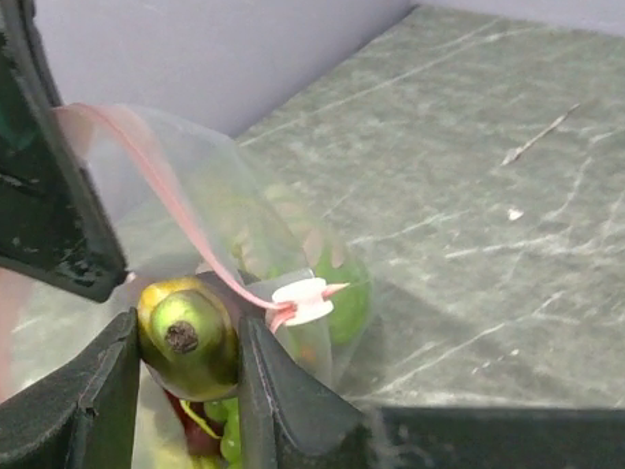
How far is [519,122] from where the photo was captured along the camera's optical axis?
60.3 centimetres

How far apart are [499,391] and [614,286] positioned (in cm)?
11.8

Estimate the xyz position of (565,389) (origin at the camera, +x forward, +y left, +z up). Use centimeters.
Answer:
(40.2, -15.8, -9.9)

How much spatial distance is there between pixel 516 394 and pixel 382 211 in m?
0.208

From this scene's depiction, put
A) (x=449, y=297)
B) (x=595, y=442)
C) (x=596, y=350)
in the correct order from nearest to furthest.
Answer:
(x=595, y=442)
(x=596, y=350)
(x=449, y=297)

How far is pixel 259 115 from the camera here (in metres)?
0.749

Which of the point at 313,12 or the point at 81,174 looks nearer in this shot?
the point at 81,174

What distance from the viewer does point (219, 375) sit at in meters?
0.130

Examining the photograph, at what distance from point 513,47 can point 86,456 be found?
71.1 cm

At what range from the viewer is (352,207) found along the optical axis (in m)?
0.570

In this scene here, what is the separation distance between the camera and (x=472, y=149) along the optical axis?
1.934 feet

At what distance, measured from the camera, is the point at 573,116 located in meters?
0.592

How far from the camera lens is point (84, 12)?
1.800ft

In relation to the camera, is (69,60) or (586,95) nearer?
(69,60)

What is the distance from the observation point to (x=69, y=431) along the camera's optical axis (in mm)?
72

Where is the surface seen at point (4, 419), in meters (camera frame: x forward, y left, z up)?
(0.075, 0.042, -0.025)

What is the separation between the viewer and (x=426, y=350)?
1.452ft

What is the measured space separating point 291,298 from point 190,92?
54.3 centimetres

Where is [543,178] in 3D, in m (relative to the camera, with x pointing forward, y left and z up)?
(0.542, -0.192, 0.047)

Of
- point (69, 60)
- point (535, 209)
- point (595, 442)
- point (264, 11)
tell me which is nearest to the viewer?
point (595, 442)

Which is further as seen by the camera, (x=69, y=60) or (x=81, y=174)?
(x=69, y=60)

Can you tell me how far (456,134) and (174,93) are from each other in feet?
0.984

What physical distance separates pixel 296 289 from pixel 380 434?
140 millimetres
